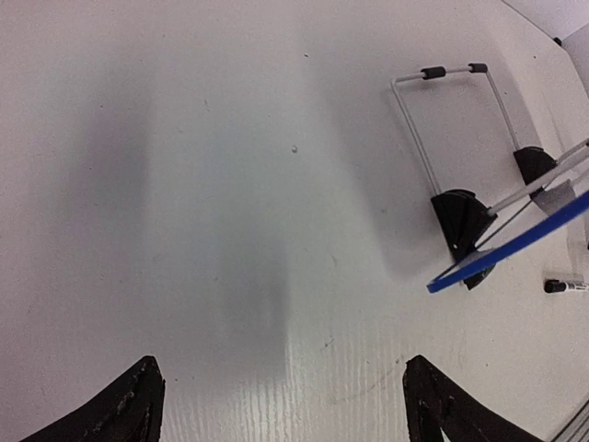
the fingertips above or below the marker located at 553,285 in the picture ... Below.
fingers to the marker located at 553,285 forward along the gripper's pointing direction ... 13.2 cm.
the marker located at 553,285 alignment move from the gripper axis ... Right: 29.1 cm; down: 9.0 cm.
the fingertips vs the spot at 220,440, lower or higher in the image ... Higher.
